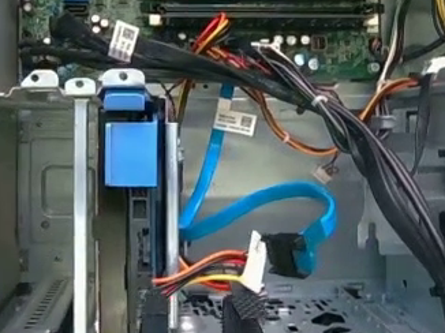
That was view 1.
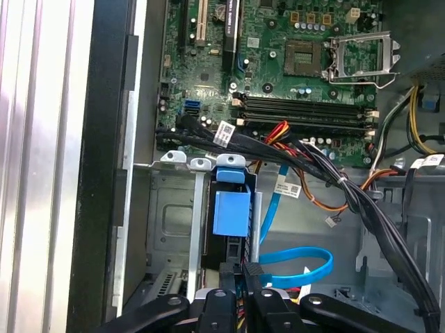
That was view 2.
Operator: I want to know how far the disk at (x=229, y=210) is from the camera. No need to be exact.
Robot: Approximately 0.17 meters.
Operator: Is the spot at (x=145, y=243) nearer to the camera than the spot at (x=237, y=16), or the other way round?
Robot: The spot at (x=237, y=16).
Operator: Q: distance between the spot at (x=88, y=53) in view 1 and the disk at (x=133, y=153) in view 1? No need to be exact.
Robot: Approximately 0.10 meters.
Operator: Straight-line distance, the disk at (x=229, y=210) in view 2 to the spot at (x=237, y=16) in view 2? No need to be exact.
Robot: Approximately 0.18 meters.
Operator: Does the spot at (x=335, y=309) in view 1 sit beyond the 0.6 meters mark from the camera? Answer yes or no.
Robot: No.
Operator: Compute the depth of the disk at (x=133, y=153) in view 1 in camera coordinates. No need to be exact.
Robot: Approximately 0.22 meters.
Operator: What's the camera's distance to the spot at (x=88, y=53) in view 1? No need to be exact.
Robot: Approximately 0.29 meters.
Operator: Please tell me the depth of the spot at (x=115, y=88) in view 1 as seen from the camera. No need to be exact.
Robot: Approximately 0.22 meters.
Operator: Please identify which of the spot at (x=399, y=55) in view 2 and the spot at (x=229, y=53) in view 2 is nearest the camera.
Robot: The spot at (x=229, y=53) in view 2.
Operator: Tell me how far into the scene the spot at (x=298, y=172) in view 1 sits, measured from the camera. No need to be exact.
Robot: Approximately 0.39 meters.
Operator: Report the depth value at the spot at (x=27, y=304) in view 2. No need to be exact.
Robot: Approximately 0.32 meters.
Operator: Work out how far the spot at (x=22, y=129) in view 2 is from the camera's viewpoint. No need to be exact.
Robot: Approximately 0.32 meters.
